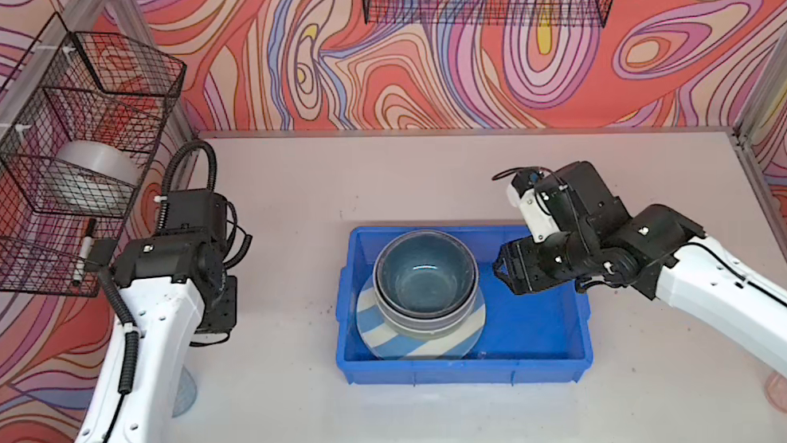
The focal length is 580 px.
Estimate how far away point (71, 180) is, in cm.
71.8
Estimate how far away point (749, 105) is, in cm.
124.8
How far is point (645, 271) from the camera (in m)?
0.553
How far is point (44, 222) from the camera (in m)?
0.766
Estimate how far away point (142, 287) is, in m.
0.514
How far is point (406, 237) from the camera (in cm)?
88.2
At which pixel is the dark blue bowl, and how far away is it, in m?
(427, 284), 0.889 m
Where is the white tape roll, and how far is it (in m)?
(80, 176), 0.710 m
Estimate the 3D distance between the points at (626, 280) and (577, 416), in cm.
40.0
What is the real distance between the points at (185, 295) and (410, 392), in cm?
46.2
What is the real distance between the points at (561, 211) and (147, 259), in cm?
41.2
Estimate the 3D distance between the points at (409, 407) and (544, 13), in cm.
72.5
